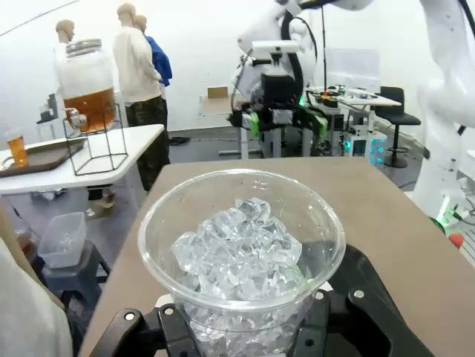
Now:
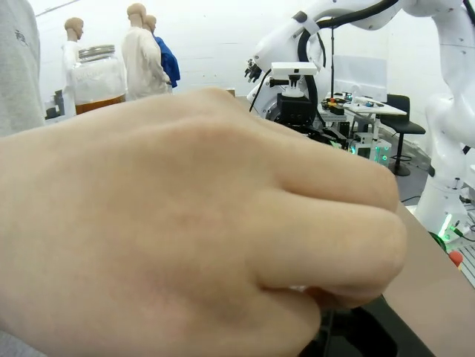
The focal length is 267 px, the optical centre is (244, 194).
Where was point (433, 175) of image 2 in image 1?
[428, 158]
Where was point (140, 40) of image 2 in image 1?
[131, 39]
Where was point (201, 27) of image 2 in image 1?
[192, 26]
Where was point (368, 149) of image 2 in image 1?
[364, 142]
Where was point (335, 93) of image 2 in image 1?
[328, 86]
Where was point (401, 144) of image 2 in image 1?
[396, 136]
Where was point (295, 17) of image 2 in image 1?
[276, 0]
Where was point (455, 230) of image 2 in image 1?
[454, 214]
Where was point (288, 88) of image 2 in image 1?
[271, 68]
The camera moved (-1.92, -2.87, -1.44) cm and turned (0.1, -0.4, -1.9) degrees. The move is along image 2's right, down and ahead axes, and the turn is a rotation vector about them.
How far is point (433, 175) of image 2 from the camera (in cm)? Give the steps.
Match in image 1: (428, 158)
Lens distortion: too large to triangulate
Depth ≈ 60.7 cm
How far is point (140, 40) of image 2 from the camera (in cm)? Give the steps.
Match in image 1: (131, 39)
Lens distortion: too large to triangulate
Depth ≈ 158.7 cm
